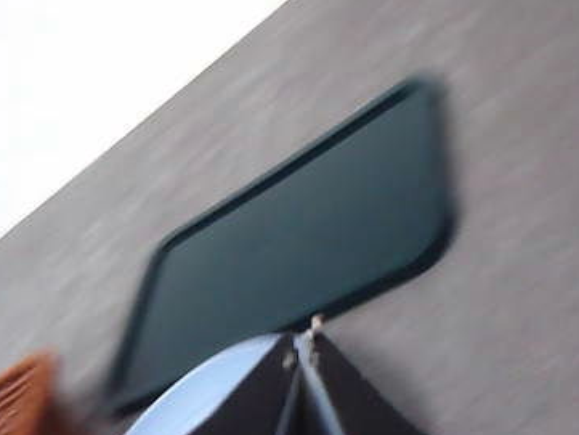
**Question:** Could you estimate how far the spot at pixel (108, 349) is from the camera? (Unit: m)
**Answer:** 0.535m.

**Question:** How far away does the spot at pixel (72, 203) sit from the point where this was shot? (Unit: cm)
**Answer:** 89.1cm.

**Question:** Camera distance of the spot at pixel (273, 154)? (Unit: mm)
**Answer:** 536mm.

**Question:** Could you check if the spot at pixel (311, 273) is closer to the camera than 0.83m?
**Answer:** Yes.

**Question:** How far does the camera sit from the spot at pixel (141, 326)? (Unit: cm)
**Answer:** 50.4cm.

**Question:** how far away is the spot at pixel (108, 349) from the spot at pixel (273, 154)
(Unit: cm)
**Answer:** 18.7cm.

